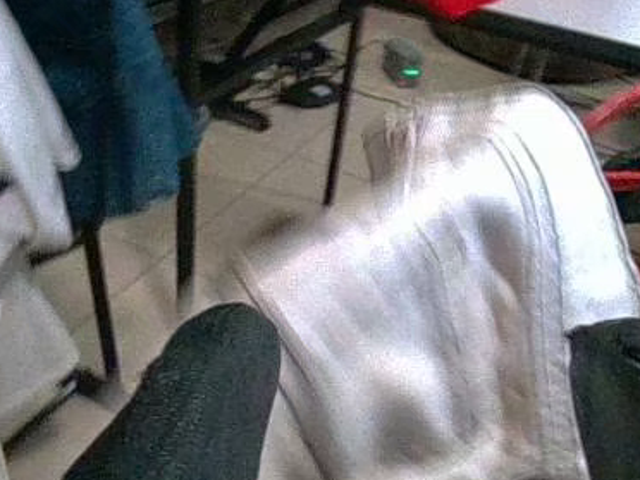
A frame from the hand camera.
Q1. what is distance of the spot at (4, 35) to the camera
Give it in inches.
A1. That's 22.8 in.

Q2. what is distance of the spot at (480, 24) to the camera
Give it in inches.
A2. That's 29.7 in.

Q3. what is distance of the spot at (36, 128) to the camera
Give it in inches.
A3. That's 24.5 in.

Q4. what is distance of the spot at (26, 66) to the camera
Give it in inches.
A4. That's 23.8 in.

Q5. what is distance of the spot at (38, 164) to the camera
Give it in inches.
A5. That's 24.9 in.

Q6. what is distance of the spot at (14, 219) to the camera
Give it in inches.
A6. That's 25.4 in.

